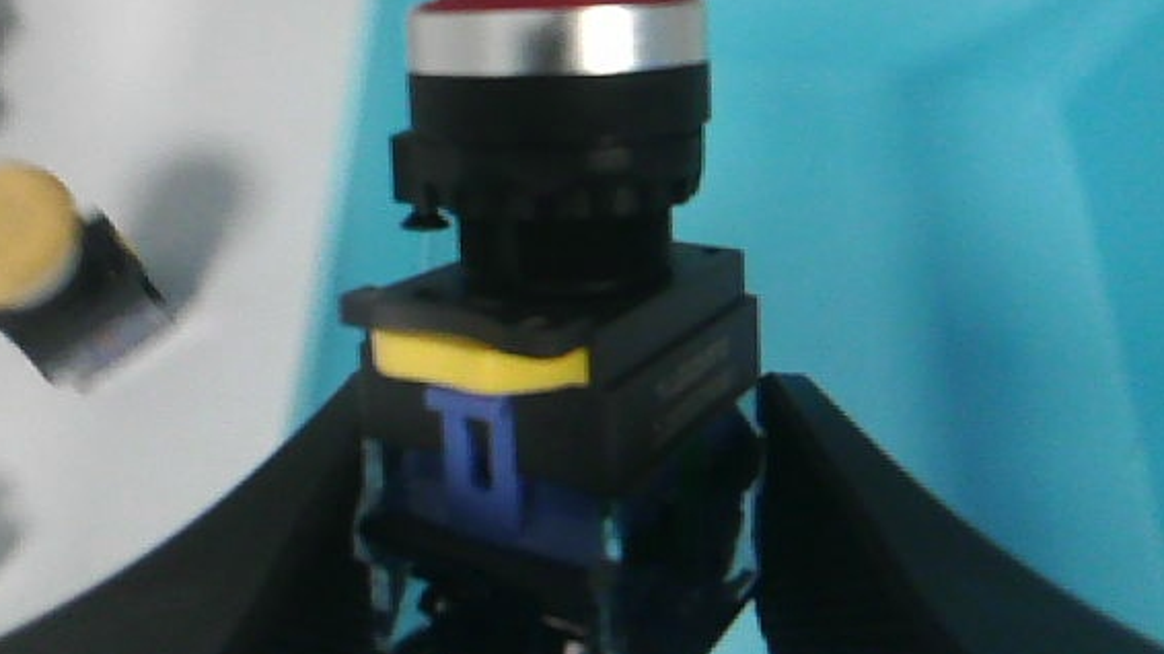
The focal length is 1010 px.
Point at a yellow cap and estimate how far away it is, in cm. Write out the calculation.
Position in the image: (1, 225)
Endpoints: (4, 163), (4, 307)
Size in pixels = 307 - 163 = 144 px
Actual size ≈ 3.8 cm
Distance = focal length × actual size / size in pixels = 1010 × 3.8 / 144 = 26.7 cm
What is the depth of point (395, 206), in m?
0.284
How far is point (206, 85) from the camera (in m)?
0.362
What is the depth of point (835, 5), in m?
0.333
